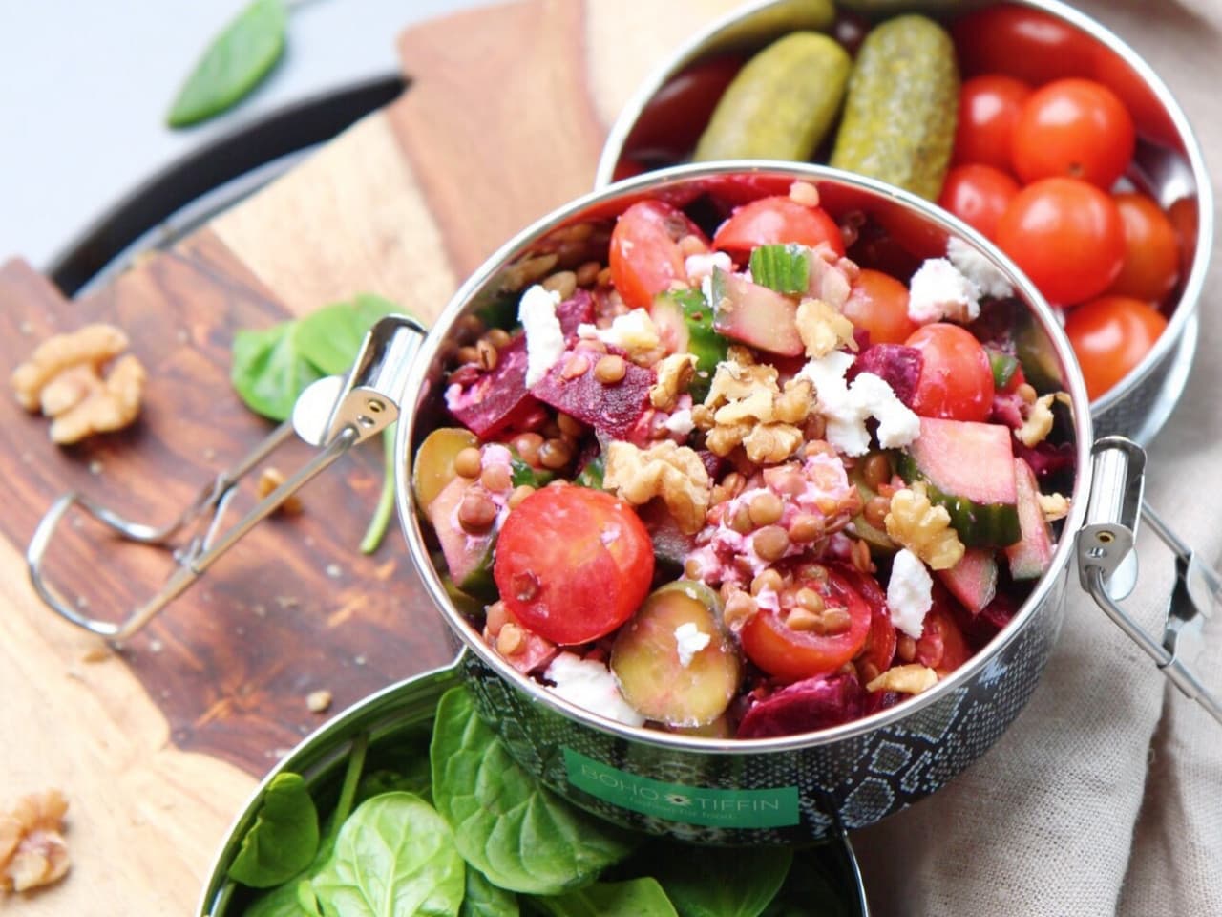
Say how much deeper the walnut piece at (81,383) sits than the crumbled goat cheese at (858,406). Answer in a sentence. Depth-wise, the walnut piece at (81,383) exceeds the crumbled goat cheese at (858,406) by 121 millimeters.
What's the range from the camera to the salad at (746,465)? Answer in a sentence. In camera coordinates, the salad at (746,465) has a depth of 378 millimeters.
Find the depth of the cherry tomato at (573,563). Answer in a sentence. The cherry tomato at (573,563) is at a depth of 360 millimeters.
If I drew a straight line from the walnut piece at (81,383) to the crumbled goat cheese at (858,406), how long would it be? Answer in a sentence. A string stretched from the walnut piece at (81,383) to the crumbled goat cheese at (858,406) would measure 206 millimeters.
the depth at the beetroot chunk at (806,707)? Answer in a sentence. From the lens, the beetroot chunk at (806,707) is about 358 millimeters away.
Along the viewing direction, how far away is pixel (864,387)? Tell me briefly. From the lens, pixel (864,387) is about 370 millimeters away.
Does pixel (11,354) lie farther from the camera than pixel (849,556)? yep
